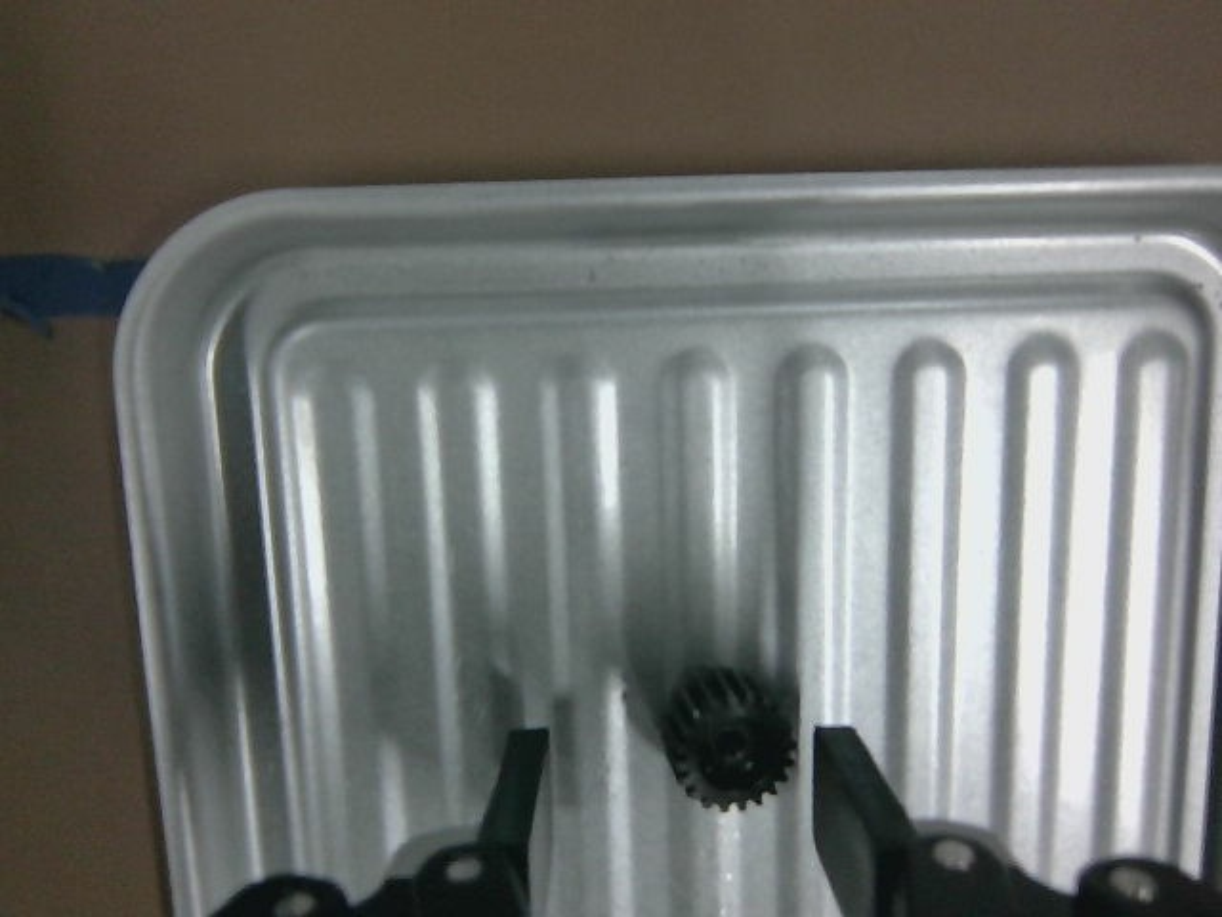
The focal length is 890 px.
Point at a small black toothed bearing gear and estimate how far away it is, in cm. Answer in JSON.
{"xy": [728, 734], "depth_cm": 14.9}
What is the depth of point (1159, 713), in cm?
16.5
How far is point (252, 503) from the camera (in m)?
0.15
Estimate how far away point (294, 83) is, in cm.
14.2
